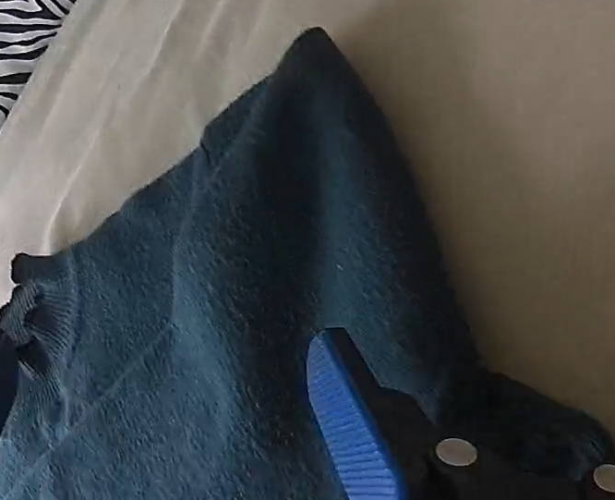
1. Give an estimate of the distance between pixel [357, 78] and pixel [248, 173]. [cm]
5.0 cm.
2. Which would the camera see as farther away: pixel [29, 237] or pixel [488, 278]?
Pixel [29, 237].
3. Answer this for the image: pixel [164, 447] closer to the camera than pixel [516, 267]? Write 1 for yes and 0 for no.
0
4. Find the distance between pixel [357, 78] and the camera. [cm]
18.6 cm.
5. For my depth test, please say which of pixel [468, 384] and pixel [248, 173] is the farther object.
Pixel [248, 173].
6. how far away is pixel [468, 384] from pixel [164, 447]
[cm]
12.5 cm.
